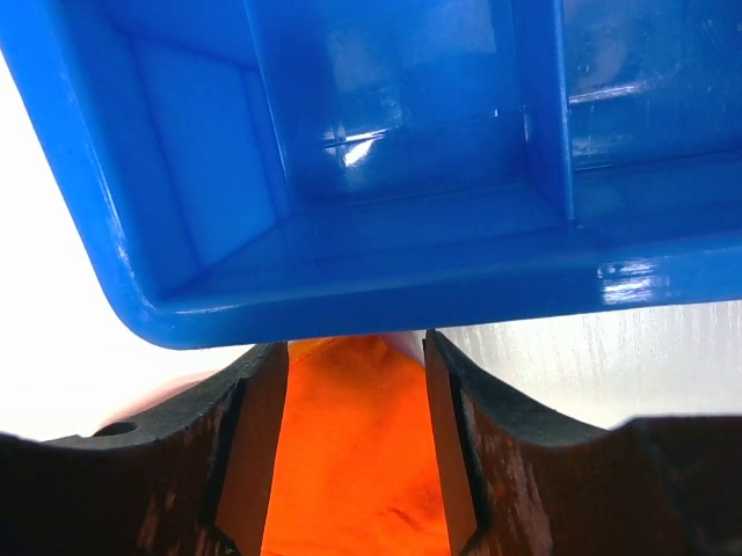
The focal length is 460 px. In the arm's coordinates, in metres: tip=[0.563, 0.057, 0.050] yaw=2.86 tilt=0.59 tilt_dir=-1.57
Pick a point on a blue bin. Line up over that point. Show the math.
Blue bin: pixel (279, 168)
Where the gripper would land: (369, 313)
Error right in the image ≈ -0.030 m
Error up in the image ≈ 0.054 m
Image right, in the arm's axes = (cos(yaw), sin(yaw)) = (cos(2.86), sin(2.86)) = (-0.961, 0.278)
Image up, in the arm's axes = (-sin(yaw), cos(yaw)) = (-0.278, -0.961)
Move = error right × image right + error up × image up = -0.030 × (-0.961, 0.278) + 0.054 × (-0.278, -0.961) = (0.014, -0.060) m
New position = tip + move = (0.563, 0.057) + (0.014, -0.060) = (0.577, -0.003) m
Distance to move = √(0.014² + (-0.060)²) = 0.062 m
Lined up before moving (within 0.02 m)? 0.062 ≥ 0.02, so no
